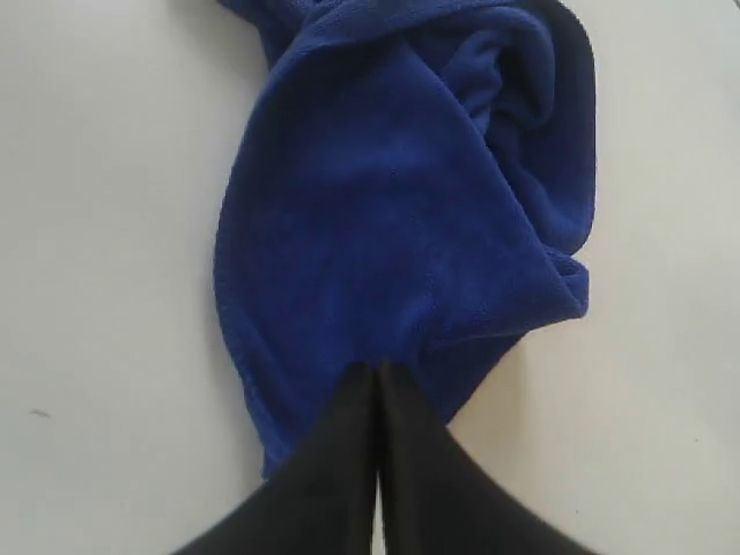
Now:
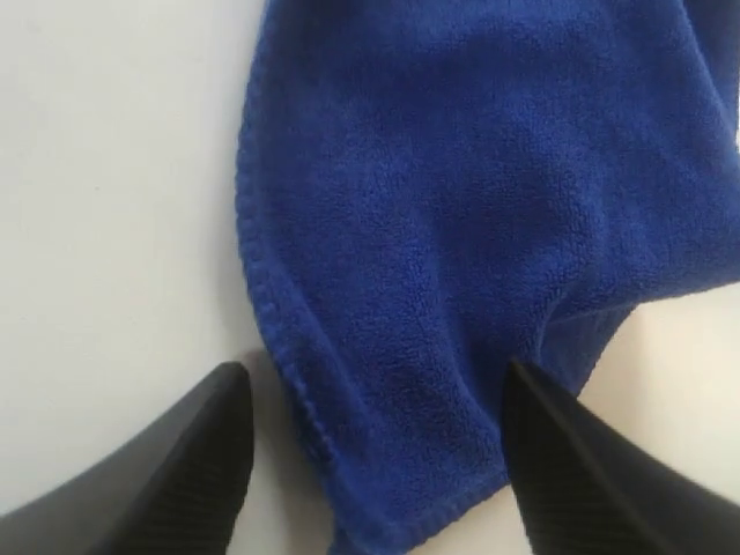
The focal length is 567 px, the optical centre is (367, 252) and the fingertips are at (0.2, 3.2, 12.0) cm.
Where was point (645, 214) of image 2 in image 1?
[478, 278]
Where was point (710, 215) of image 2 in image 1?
[520, 278]
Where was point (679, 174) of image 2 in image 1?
[499, 252]
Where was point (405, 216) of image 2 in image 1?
[324, 280]
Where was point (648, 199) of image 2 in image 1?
[479, 269]
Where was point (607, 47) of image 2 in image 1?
[447, 178]
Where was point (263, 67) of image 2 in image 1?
[230, 198]
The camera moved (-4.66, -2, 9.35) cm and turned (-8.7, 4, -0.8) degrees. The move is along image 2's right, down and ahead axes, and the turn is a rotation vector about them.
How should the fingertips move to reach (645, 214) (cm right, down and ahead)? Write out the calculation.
Same point in image 1: (478, 278)
Lens distortion: small
Without the rotation = (478, 278) rotated by (8.7, -4, 0.8) degrees = (438, 193)
Disparity in x = 438 - 645 = -207 px
Pixels from centre = 438 - 367 = 71 px
Depth = (focal length · move right - pixels from centre · move ahead) / disparity = (567 · (-4.66) - 71 · 9.35) / (-207) = (-2642.22 - 663.85) / (-207) = -3306.07 / (-207) = 16.0 cm
Right of the camera = (x - centre x) · depth / focal length = (645 - 367) · 16.0 / 567 = 7.8 cm
Down from the camera = (y - centre y) · depth / focal length = (214 - 252) · 16.0 / 567 = -1.1 cm
Offset = (right, down, depth) - fingertips = (7.8, -1.1, 16.0) - (0.2, 3.2, 12.0) = (7.6, -4.3, 4.0) cm
Would closing now pinch that exact spot? no
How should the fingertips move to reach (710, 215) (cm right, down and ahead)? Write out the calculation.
Same point in image 1: (520, 278)
Lens distortion: small
Without the rotation = (520, 278) rotated by (8.7, -4, 0.8) degrees = (479, 194)
Disparity in x = 479 - 710 = -231 px
Pixels from centre = 479 - 367 = 112 px
Depth = (focal length · move right - pixels from centre · move ahead) / disparity = (567 · (-4.66) - 112 · 9.35) / (-231) = (-2642.22 - 1047.2) / (-231) = -3689.42 / (-231) = 16.0 cm
Right of the camera ≈ 9.5 cm
Down from the camera ≈ -1.0 cm
Offset = (right, down, depth) - fingertips = (9.5, -1.0, 16.0) - (0.2, 3.2, 12.0) = (9.3, -4.2, 4.0) cm
Would closing now pinch that exact spot? no
